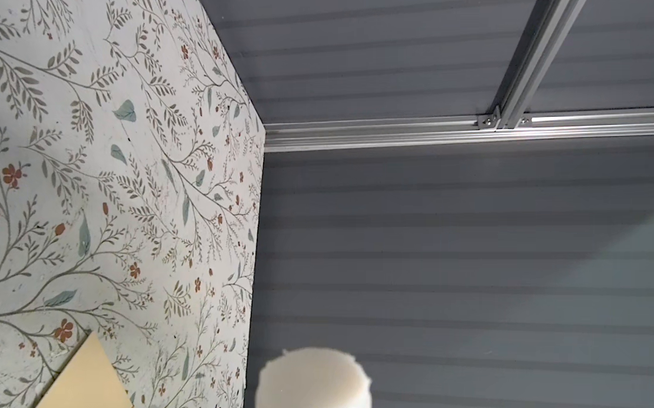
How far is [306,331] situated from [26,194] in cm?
51.3

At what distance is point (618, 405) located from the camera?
1.927 ft

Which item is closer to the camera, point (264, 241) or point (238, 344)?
point (238, 344)

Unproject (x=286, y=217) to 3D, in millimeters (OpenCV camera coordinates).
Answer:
(-80, 28, 770)

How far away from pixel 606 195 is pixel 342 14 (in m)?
0.528

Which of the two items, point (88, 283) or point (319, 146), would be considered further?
point (319, 146)

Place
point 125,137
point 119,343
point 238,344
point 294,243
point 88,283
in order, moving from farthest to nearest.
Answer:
point 294,243, point 238,344, point 125,137, point 119,343, point 88,283

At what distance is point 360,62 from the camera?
654 mm

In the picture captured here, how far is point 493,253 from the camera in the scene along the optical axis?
0.695m

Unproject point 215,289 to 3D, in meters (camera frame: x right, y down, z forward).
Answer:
(-0.154, 0.111, 0.528)

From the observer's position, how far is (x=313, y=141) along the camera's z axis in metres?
0.799

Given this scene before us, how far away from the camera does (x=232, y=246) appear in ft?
1.958

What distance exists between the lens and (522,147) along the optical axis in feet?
2.485

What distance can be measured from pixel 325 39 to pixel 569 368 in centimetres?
60.1

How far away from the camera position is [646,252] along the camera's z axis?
2.178 ft

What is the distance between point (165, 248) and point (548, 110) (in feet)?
2.229

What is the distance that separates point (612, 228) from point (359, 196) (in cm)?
42.6

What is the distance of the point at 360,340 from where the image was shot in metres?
0.669

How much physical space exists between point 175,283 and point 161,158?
0.126m

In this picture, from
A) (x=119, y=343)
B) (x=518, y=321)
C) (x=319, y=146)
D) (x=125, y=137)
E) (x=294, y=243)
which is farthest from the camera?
(x=319, y=146)

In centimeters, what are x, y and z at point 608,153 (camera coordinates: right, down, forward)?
(49.4, -7.8, 73.3)

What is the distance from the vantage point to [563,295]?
25.77 inches

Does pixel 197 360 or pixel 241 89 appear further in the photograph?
pixel 241 89
